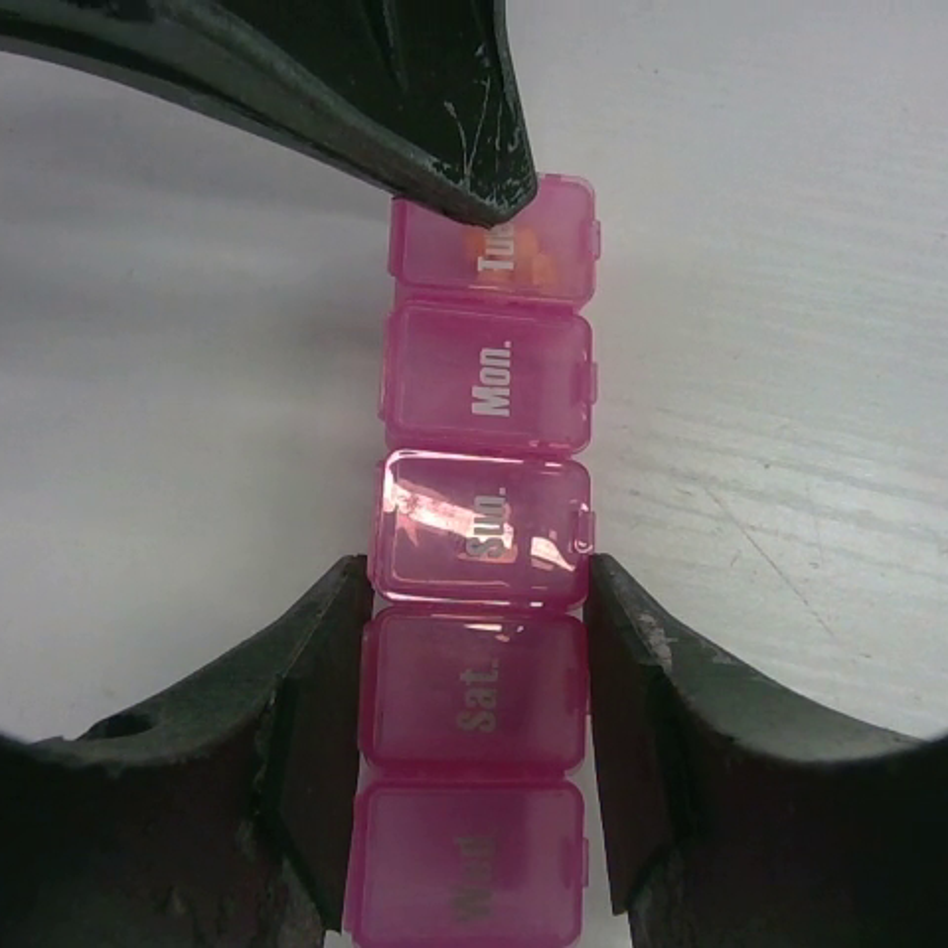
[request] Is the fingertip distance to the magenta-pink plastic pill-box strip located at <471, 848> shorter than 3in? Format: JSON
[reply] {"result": true}
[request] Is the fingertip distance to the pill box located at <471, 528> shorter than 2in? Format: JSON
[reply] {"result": true}
